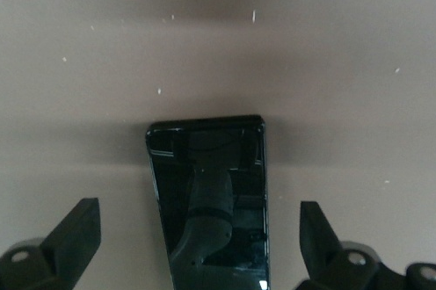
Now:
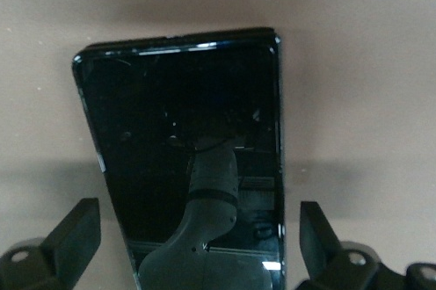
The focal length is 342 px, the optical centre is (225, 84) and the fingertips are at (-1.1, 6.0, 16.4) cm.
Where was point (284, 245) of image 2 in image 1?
[268, 263]
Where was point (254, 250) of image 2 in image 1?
[244, 265]
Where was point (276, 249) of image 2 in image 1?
[263, 265]
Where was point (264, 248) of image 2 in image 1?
[253, 263]
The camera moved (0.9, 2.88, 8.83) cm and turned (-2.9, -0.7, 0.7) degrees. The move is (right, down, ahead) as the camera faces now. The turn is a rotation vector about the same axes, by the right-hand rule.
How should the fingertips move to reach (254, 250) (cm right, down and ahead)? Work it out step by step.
Same point in image 1: (244, 265)
Lens distortion: small
Corrected for the turn = (244, 265) rotated by (2.9, 0.7, -0.7) degrees = (250, 243)
Disparity in y = 243 - 250 = -7 px, too small to triangulate
Depth by eye ~ 14.5 cm
Right of the camera = (x - centre x) * depth / focal length = (254 - 225) * 14.5 / 342 = 1.2 cm
Down from the camera = (y - centre y) * depth / focal length = (250 - 84) * 14.5 / 342 = 7.0 cm
From the fingertips = (right, down, depth) - fingertips = (1.2, 7.0, 14.5) - (-1.1, 6.0, 16.4) = (2.3, 1.0, -1.9) cm
If I closed now, would that point be between the fingertips? maybe
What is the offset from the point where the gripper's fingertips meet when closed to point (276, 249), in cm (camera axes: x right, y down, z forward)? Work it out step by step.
Same point in image 1: (263, 265)
Lens distortion: small
Corrected for the turn = (263, 265) rotated by (2.9, 0.7, -0.7) degrees = (268, 243)
Disparity in x = 268 - 276 = -8 px, too small to triangulate
Depth by eye ~ 14.6 cm
Right of the camera = (x - centre x) * depth / focal length = (276 - 225) * 14.6 / 342 = 2.2 cm
Down from the camera = (y - centre y) * depth / focal length = (249 - 84) * 14.6 / 342 = 7.0 cm
From the fingertips = (right, down, depth) - fingertips = (2.2, 7.0, 14.6) - (-1.1, 6.0, 16.4) = (3.3, 1.0, -1.8) cm
If I closed now, would that point be between the fingertips? maybe
